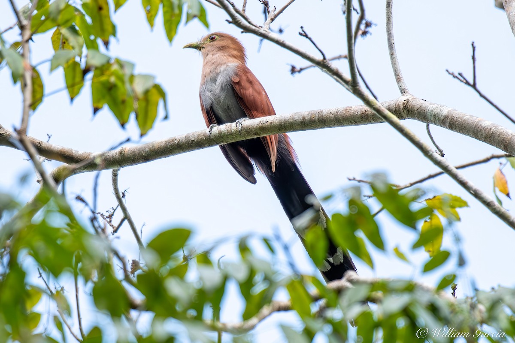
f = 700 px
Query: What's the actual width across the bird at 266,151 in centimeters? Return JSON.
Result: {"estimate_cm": 8.7}
